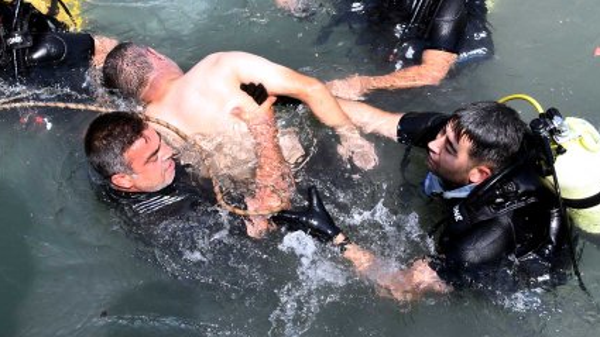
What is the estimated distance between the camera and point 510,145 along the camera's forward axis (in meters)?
3.95

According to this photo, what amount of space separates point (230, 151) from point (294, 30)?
5.67 feet

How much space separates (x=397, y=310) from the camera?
14.1 ft

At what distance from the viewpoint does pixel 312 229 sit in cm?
432

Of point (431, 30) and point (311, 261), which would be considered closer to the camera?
point (311, 261)

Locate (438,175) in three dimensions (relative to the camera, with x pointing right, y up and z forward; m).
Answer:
(0.71, -0.03, 4.34)

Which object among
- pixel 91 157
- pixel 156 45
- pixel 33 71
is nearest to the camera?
pixel 91 157

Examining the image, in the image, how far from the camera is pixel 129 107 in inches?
187

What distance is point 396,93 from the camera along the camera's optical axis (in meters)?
5.51

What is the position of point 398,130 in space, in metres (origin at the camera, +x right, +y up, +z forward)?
(0.56, 0.22, 4.76)

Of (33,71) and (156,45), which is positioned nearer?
(33,71)

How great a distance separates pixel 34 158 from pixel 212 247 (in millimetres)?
1341

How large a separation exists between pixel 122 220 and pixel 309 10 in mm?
2361

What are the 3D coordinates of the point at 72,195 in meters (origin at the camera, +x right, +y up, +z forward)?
(-1.34, -0.16, 4.77)

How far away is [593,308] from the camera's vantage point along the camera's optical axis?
442 cm

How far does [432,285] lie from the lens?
424cm

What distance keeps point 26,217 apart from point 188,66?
1.69 meters

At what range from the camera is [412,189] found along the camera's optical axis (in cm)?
495

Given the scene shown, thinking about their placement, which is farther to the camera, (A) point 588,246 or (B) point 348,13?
(B) point 348,13

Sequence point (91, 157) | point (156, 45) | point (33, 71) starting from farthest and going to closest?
1. point (156, 45)
2. point (33, 71)
3. point (91, 157)

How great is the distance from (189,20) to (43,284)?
254 cm

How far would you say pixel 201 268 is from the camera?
443 cm

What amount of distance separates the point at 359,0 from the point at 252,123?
177 centimetres
